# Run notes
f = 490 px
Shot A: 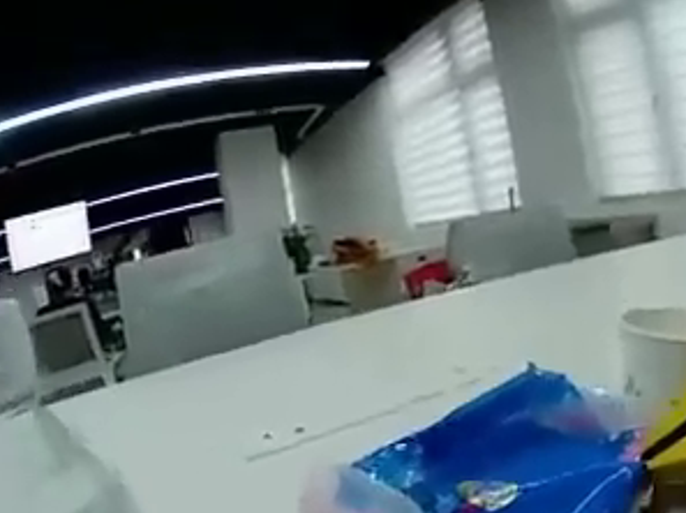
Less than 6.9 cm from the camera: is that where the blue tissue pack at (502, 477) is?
no
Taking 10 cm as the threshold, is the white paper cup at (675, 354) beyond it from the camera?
yes
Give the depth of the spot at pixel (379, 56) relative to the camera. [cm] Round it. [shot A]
450 cm
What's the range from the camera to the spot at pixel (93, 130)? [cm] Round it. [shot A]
445 cm
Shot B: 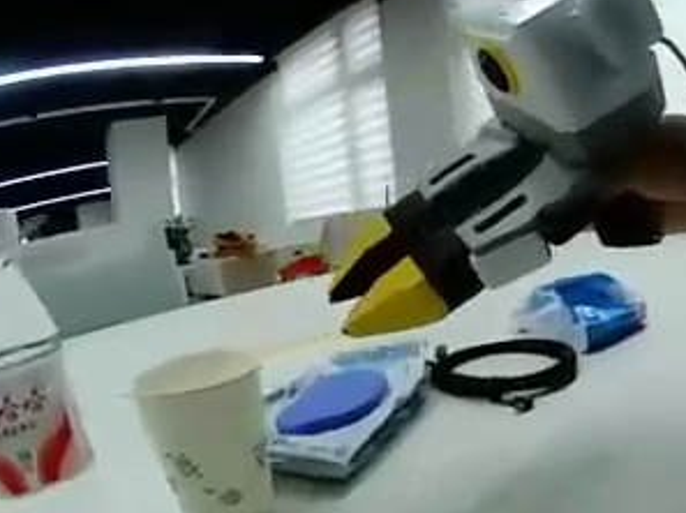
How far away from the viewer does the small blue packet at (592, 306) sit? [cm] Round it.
45 cm
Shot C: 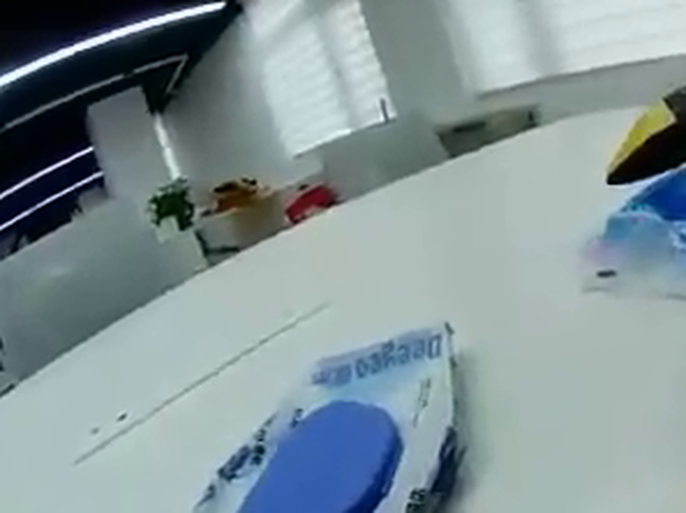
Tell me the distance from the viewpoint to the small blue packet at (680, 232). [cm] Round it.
26 cm
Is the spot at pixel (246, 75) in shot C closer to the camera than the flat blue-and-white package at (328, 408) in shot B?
no
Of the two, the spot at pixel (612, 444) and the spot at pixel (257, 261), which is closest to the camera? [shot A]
the spot at pixel (612, 444)
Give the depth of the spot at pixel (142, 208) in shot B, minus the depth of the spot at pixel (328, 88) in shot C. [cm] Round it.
181 cm
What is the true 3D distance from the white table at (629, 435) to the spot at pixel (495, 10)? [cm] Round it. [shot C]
272 cm
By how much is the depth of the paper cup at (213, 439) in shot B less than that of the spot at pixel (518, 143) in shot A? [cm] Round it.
297 cm
